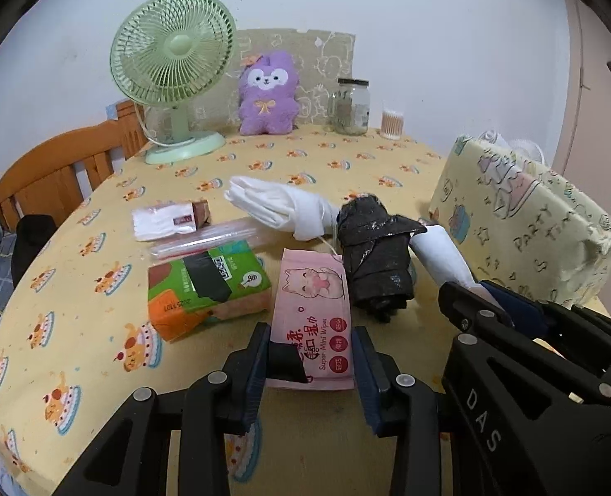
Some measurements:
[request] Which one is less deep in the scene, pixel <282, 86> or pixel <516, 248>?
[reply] Pixel <516, 248>
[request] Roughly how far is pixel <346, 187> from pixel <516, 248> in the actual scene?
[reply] 21.0 cm
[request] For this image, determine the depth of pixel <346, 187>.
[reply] 30.3 cm
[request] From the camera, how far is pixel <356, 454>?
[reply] 8.5 cm
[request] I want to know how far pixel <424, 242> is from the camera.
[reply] 14.9 cm
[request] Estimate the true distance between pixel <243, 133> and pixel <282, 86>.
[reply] 14.1 cm
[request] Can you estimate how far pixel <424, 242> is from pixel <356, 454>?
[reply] 12.7 cm
